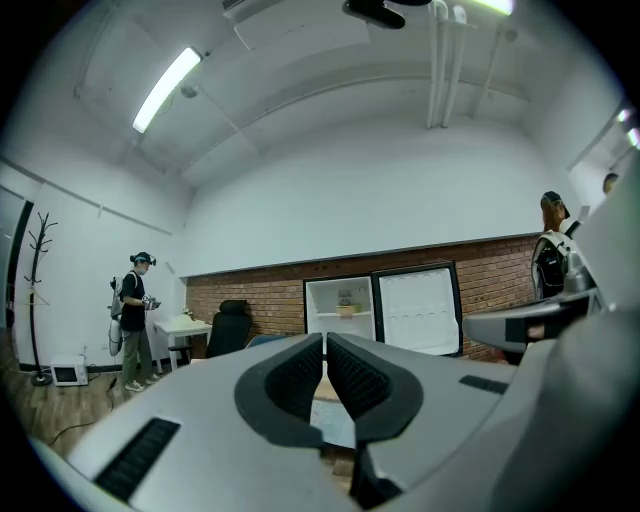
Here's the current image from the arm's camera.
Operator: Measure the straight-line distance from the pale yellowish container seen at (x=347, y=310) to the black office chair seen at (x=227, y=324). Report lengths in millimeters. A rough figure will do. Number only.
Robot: 1263
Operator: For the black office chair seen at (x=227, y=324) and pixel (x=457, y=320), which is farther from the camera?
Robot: black office chair seen at (x=227, y=324)
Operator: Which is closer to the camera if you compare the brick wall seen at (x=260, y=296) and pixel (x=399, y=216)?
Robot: pixel (x=399, y=216)
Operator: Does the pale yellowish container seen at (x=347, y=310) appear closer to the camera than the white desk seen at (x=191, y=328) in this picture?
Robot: yes
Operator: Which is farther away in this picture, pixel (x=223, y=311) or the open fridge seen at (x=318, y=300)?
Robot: pixel (x=223, y=311)
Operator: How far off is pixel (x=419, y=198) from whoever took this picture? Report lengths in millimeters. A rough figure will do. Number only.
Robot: 1037
